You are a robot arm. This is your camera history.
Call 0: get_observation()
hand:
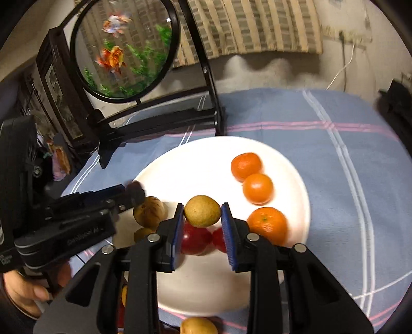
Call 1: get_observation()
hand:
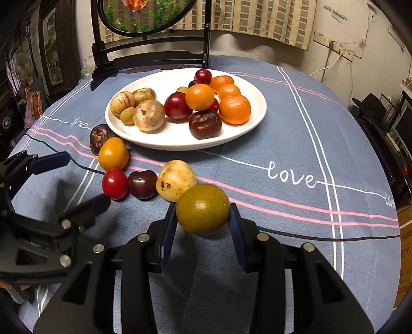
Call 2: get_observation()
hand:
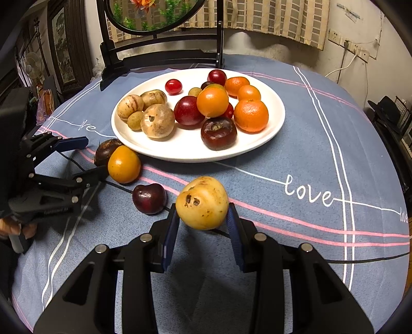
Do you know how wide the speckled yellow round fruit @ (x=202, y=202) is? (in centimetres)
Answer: 4 centimetres
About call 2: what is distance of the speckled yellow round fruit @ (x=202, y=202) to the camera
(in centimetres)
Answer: 10 centimetres
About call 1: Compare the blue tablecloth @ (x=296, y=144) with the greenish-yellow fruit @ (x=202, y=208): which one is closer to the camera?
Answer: The greenish-yellow fruit
